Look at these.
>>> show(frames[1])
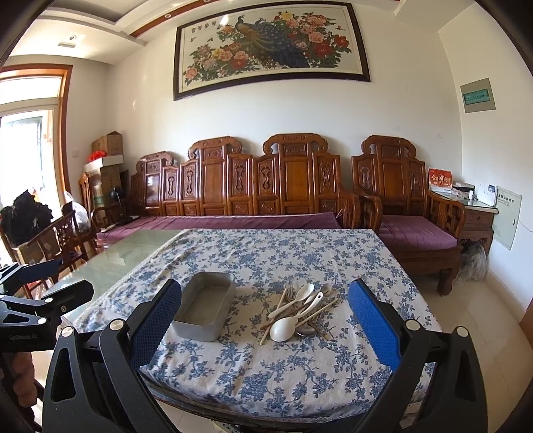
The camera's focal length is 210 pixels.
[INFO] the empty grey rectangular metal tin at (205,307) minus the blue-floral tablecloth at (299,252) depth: -27.4 cm.
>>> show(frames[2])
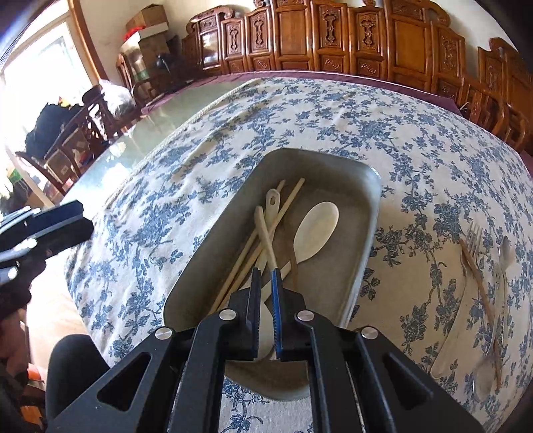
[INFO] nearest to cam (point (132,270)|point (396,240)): Point (396,240).
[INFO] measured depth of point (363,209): 20.6 cm.
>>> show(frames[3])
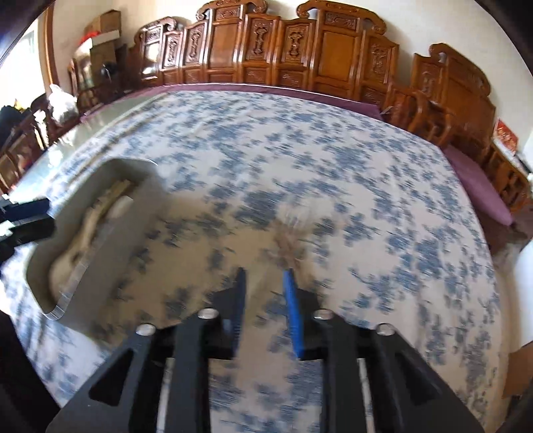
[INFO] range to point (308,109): 46.6 cm.
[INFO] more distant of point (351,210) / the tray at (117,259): Point (351,210).
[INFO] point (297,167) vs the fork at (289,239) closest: The fork at (289,239).
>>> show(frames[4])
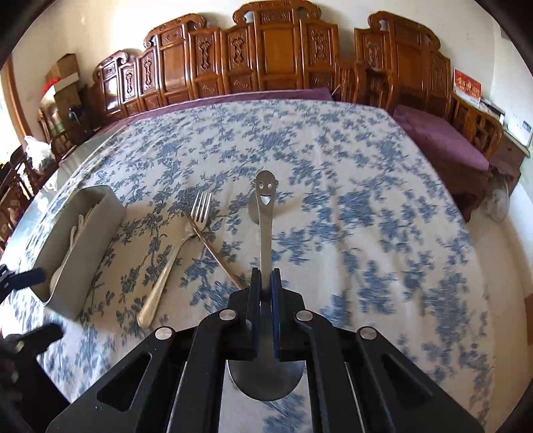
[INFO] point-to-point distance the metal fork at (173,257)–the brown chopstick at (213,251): 4.8 cm.
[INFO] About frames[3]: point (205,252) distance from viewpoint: 20.0 cm.
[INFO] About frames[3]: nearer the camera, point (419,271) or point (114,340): Point (114,340).
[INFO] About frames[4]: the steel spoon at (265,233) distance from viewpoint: 12.3 cm.
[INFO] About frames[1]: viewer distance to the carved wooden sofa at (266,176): 163.2 cm.
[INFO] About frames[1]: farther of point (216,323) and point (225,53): Point (225,53).
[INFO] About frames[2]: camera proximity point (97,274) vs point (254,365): Point (254,365).
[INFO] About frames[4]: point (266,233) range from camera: 12.3 cm.
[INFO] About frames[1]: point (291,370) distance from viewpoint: 31.0 cm.
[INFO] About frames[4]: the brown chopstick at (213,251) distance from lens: 21.8 cm.
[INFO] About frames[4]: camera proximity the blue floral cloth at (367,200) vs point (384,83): The blue floral cloth at (367,200).
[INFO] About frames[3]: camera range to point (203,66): 105.1 cm.
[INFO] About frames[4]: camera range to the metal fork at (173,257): 21.5 cm.
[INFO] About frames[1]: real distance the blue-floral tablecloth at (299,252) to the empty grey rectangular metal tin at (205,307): 41.5 cm.
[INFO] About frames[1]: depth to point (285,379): 29.3 cm.
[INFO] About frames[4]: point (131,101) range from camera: 116.3 cm.
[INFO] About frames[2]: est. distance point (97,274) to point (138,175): 21.7 cm.
